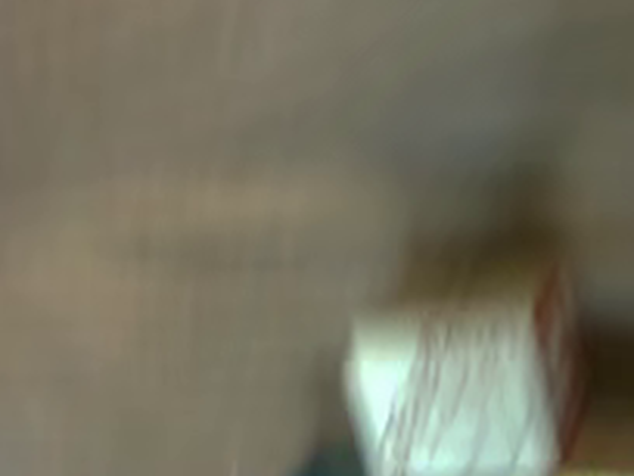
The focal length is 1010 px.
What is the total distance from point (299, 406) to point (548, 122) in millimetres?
78

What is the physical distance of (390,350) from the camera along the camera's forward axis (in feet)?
0.521

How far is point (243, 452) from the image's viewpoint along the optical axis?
0.216 meters

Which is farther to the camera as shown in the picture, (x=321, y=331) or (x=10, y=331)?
(x=10, y=331)

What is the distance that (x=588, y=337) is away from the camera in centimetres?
17.8

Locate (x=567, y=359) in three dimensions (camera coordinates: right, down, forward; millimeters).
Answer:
(43, 21, 169)

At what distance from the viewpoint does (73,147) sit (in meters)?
0.209

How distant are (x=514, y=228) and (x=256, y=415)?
7.0 cm

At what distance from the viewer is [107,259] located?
21.4 cm

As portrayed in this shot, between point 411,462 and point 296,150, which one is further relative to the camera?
point 296,150

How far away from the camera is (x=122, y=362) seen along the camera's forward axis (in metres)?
0.220

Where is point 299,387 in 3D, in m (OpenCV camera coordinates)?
(-0.003, 0.030, 0.206)

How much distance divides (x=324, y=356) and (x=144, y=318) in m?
0.039

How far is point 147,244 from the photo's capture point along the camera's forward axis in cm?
20.9

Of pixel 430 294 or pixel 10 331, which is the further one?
pixel 10 331

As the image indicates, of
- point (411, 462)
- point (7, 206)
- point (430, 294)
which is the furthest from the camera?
point (7, 206)

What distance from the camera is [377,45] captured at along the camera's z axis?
178mm

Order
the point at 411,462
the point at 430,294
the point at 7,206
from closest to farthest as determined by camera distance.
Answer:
the point at 411,462, the point at 430,294, the point at 7,206

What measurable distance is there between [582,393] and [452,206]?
0.042 m

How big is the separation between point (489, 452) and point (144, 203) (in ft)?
0.286

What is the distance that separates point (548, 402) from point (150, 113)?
0.309ft

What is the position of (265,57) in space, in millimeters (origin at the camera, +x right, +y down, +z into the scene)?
(-8, -32, 187)

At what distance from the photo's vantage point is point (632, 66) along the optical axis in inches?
6.39
